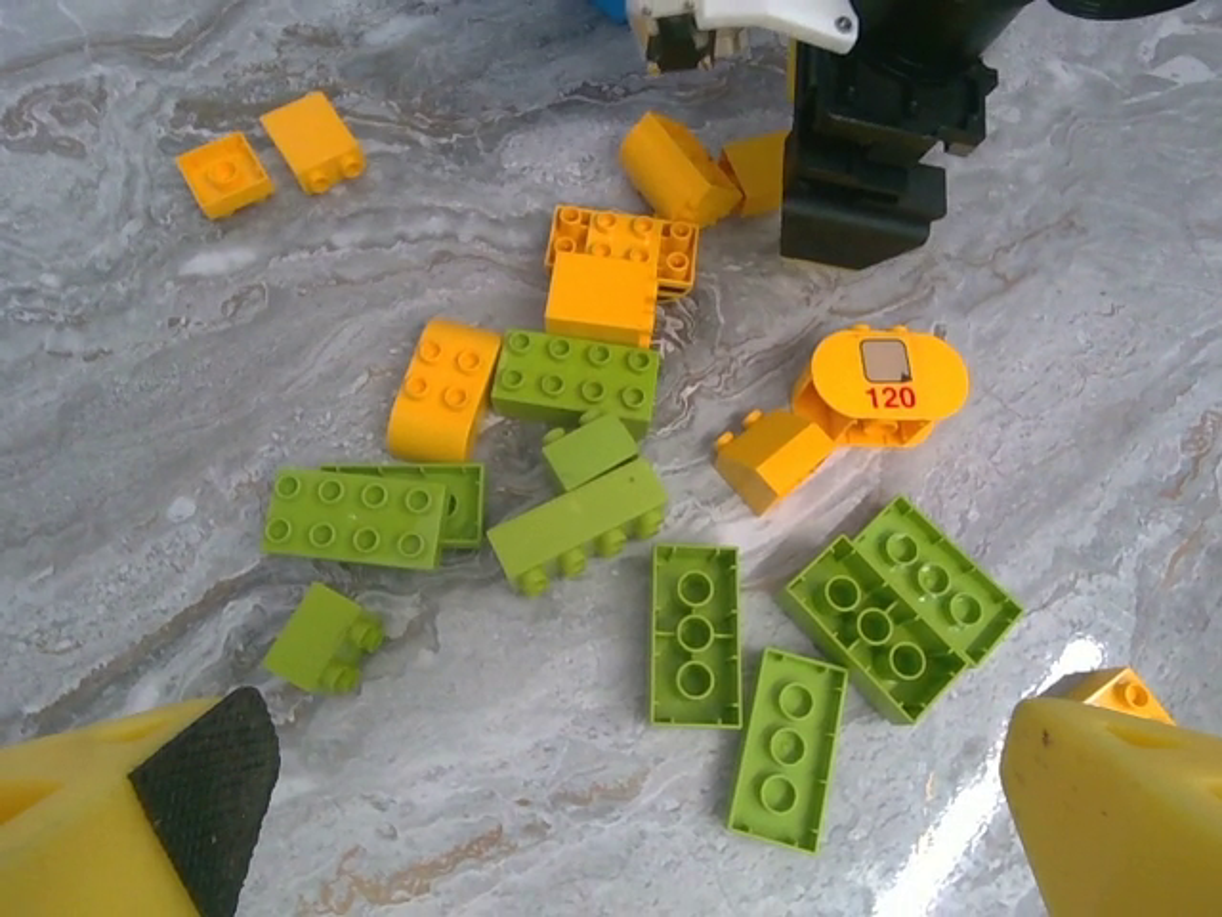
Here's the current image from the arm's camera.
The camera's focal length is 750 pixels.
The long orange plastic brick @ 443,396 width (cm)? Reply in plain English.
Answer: The estimated width of the long orange plastic brick @ 443,396 is 3.4 cm.
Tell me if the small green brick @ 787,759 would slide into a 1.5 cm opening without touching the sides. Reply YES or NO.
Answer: NO
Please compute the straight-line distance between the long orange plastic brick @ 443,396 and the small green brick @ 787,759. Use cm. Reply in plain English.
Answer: Measured in 3D, the distance from the long orange plastic brick @ 443,396 to the small green brick @ 787,759 is 18.5 cm.
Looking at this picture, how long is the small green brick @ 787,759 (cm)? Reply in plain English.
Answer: Based on the photo, the length of the small green brick @ 787,759 is estimated at 6.3 cm.
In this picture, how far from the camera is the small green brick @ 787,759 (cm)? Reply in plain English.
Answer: From the viewpoint of this photo, the small green brick @ 787,759 is 26.4 cm away.
